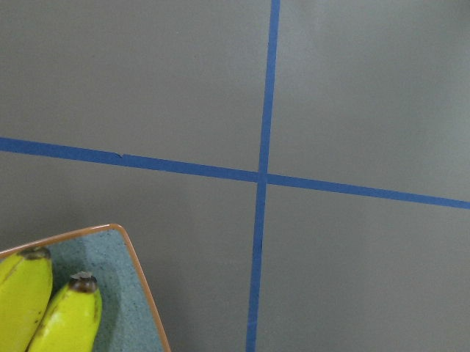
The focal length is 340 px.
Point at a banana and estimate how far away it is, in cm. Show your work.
Location: (69, 325)
Edges: (48, 307), (97, 330)
Span in pixels = √((97 - 48)² + (330 - 307)²) = 54 px
Real span ≈ 3.3 cm
Depth = focal length · real span / span in pixels = 340 · 3.3 / 54 = 20.8 cm
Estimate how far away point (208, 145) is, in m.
0.317
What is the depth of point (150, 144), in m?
0.296
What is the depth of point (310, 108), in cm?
36.6
